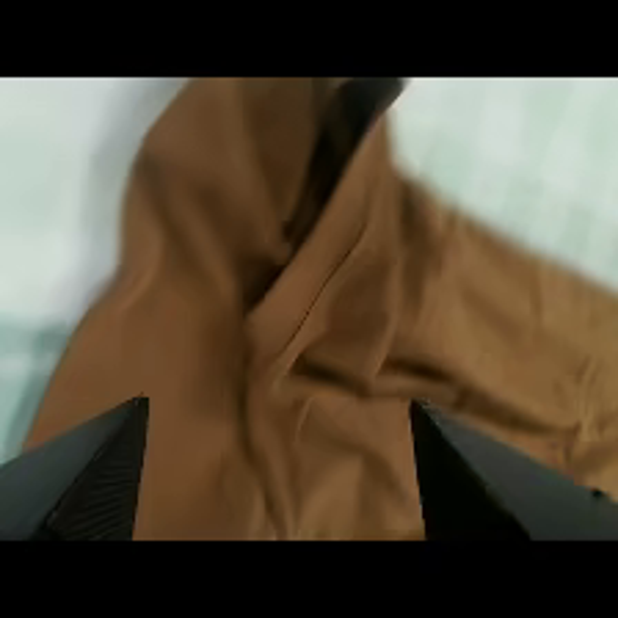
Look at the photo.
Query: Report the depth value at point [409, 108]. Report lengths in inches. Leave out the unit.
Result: 14.3
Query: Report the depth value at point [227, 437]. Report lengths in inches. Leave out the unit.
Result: 13.1
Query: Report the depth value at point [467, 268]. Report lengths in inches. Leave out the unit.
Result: 16.5
